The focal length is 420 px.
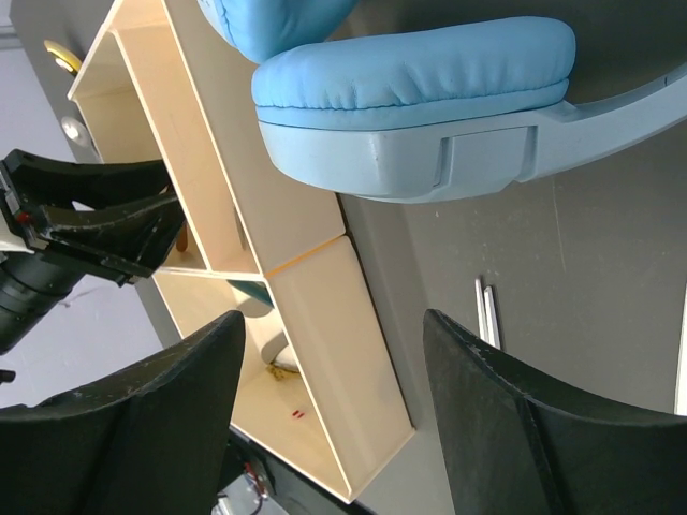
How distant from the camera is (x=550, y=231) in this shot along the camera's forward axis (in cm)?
18.6

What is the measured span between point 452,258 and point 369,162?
0.414ft

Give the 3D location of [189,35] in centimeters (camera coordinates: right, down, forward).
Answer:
(-7.8, -11.5, 21.2)

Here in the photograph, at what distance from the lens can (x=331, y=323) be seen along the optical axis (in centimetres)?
26.8

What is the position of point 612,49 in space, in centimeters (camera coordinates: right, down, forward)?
(9.3, -7.3, 14.4)

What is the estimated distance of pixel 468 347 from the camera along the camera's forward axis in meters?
0.106

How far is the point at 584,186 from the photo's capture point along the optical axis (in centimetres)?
16.8

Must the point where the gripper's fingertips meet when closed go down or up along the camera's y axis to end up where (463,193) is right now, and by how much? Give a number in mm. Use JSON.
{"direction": "up", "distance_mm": 41}

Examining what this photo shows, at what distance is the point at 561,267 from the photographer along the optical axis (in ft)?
0.618

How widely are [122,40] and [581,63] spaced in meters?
0.257

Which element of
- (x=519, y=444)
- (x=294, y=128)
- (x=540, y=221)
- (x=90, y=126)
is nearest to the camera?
(x=519, y=444)

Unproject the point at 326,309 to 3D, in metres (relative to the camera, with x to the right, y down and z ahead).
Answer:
(-0.010, 0.031, 0.266)

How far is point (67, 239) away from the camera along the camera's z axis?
0.277m

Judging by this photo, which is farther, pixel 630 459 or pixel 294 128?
pixel 294 128

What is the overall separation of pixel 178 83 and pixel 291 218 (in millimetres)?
130

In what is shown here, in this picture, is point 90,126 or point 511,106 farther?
point 90,126

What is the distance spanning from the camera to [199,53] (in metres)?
0.215

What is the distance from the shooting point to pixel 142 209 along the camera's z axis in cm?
31.6

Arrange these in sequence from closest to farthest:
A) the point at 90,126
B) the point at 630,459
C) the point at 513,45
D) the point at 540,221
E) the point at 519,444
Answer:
the point at 630,459 < the point at 519,444 < the point at 513,45 < the point at 540,221 < the point at 90,126

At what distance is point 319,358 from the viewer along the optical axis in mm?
261

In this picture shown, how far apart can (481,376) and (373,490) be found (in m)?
0.393

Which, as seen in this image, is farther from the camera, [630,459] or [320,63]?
[320,63]

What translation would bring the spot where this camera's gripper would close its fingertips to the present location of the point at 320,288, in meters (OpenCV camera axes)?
(-0.011, -0.003, 0.114)

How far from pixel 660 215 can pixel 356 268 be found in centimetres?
17.2

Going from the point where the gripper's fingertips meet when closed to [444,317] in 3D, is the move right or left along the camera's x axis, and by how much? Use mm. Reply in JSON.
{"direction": "right", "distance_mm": 36}

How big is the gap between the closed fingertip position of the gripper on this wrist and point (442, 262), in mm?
108

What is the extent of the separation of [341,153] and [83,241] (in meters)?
0.243
